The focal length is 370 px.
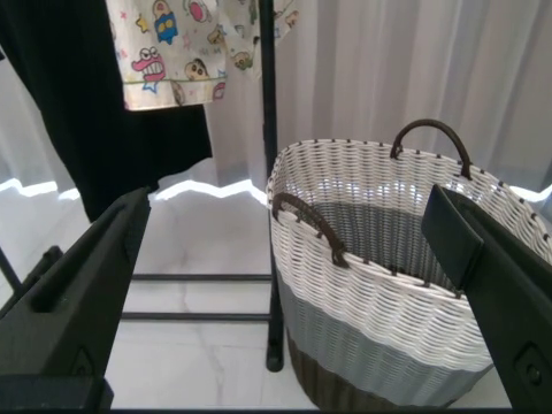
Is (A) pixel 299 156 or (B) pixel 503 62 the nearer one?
(A) pixel 299 156

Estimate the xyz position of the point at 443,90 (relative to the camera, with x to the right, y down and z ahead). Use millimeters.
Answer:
(517, -361, 1179)

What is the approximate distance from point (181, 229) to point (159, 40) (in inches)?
30.42

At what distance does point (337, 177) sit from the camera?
0.803 metres

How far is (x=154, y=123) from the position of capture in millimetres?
791

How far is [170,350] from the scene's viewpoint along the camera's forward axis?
2.925 feet

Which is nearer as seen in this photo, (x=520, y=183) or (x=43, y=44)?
(x=43, y=44)

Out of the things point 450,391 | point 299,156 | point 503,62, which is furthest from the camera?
point 503,62

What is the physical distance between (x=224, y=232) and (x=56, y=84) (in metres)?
0.707

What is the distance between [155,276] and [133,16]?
2.438 ft

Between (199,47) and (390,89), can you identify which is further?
(390,89)

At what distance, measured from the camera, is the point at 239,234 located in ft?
4.020

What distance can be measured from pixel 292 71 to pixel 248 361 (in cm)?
86.1

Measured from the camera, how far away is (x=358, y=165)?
0.786 meters

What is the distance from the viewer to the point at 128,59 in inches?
20.49

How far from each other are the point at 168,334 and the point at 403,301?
0.651m

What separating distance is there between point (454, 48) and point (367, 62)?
0.246 metres

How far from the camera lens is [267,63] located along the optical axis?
2.188ft

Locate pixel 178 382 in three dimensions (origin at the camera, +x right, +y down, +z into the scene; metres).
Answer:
(-0.217, 0.392, 0.829)

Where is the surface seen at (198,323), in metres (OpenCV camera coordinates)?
(-0.198, 0.298, 0.954)

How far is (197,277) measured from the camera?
1070mm

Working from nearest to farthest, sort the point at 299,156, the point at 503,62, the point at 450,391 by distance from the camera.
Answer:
the point at 450,391 < the point at 299,156 < the point at 503,62

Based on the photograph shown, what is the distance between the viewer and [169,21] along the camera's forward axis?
1.805 feet
